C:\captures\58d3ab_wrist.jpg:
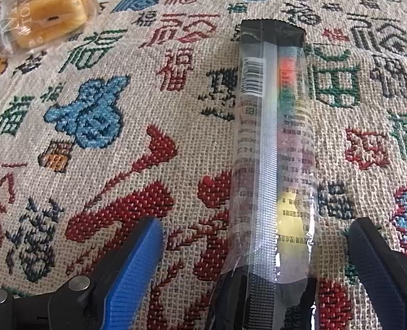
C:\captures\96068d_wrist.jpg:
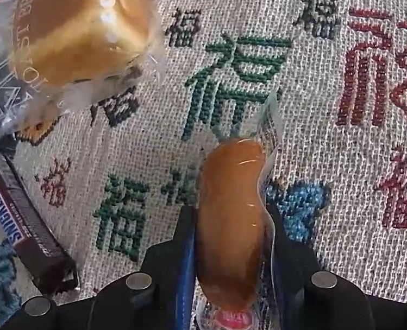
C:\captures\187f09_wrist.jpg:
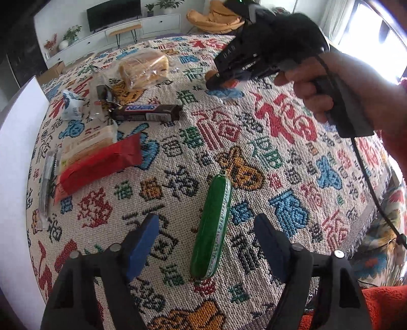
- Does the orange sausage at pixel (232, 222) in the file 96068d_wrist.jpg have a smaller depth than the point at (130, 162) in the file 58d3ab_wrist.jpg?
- Yes
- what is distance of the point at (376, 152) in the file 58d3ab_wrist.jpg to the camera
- 13cm
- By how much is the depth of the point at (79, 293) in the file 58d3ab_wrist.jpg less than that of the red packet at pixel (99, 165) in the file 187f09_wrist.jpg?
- 5cm
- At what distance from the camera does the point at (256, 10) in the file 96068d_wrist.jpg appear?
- 14cm
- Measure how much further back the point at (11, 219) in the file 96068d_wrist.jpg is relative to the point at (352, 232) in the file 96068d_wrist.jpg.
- 4cm
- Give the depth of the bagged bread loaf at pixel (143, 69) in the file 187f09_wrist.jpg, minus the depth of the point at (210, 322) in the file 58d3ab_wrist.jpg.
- 9cm
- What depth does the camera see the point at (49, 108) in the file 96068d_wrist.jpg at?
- 16cm
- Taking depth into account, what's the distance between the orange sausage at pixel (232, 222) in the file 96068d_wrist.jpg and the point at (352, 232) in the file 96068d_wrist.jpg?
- 5cm
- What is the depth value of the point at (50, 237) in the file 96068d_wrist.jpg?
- 16cm
